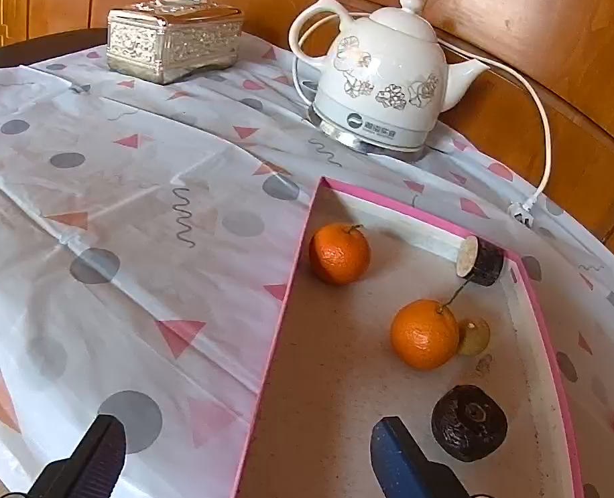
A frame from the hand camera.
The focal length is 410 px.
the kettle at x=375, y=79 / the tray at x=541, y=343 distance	304 millimetres.
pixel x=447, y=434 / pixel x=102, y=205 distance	261 millimetres.
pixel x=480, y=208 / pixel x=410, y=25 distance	215 millimetres.
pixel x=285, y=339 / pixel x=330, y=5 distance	396 millimetres.
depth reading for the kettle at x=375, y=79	414 millimetres.
